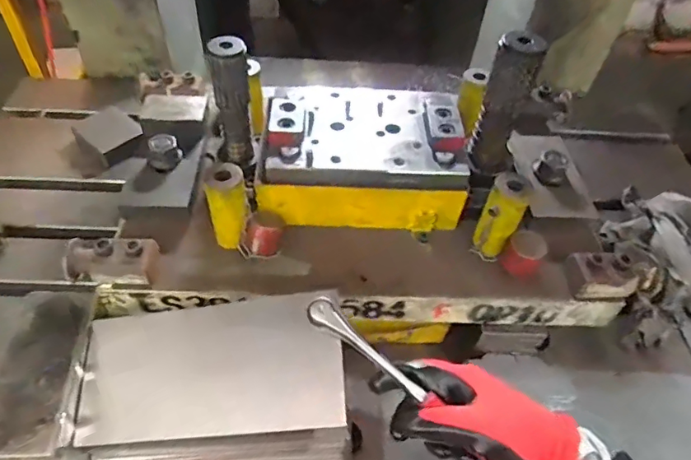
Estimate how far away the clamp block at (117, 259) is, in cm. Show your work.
Opposite edges: (62, 259), (155, 262)
Actual span ≈ 9.7 cm
Apparent span = √((155 - 62)² + (262 - 259)²) = 93 px
Focal length ≈ 500 px
Depth = focal length · actual span / apparent span = 500 · 9.7 / 93 = 52.2 cm
